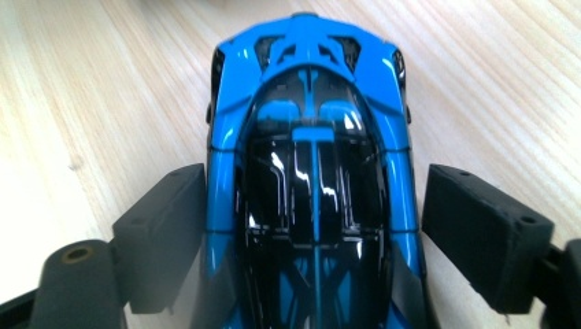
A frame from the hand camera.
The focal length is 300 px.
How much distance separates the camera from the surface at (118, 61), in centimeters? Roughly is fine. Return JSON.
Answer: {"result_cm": 13}
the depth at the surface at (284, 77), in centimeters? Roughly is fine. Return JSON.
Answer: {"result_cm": 9}
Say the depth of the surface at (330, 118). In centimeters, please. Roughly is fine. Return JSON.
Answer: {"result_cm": 8}
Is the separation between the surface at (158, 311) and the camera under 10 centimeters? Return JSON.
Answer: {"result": true}
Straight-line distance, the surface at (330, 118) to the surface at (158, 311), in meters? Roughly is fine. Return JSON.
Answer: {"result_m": 0.06}
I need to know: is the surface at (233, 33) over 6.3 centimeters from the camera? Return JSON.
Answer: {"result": true}
